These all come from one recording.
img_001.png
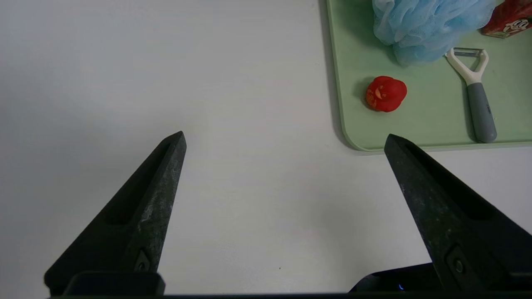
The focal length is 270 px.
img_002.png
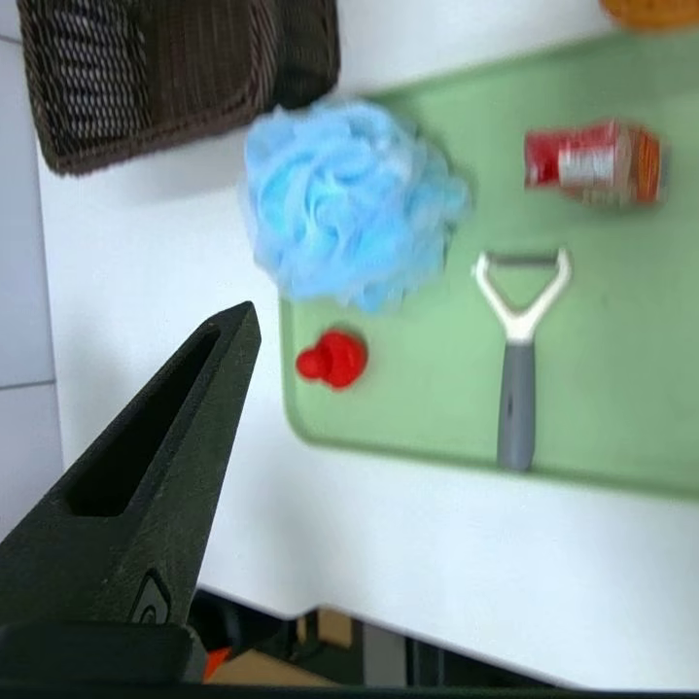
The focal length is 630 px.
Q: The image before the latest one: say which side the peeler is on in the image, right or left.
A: right
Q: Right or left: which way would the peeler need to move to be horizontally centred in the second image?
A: left
